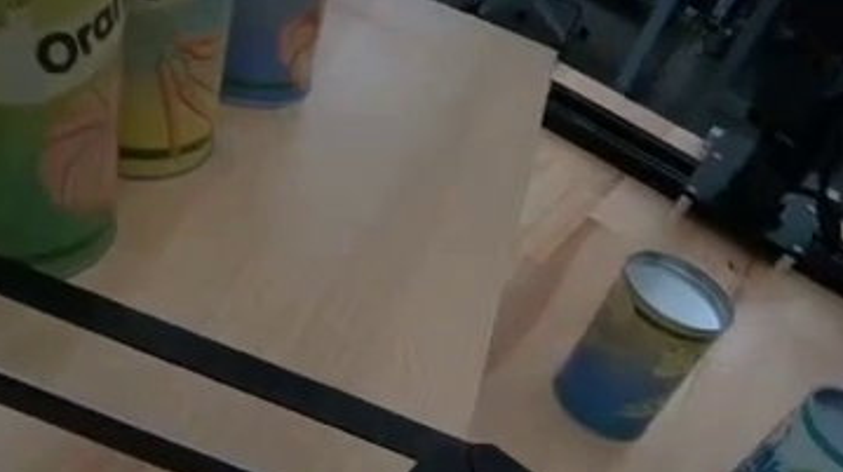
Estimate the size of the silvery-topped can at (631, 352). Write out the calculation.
Real size ~ 11.5 cm
Edges: (577, 421), (697, 270)
Size in pixels = sqrt((697 - 577)**2 + (421 - 270)**2) = 193 px
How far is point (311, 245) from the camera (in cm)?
27.8
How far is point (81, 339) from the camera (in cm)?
21.7
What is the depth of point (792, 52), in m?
0.614
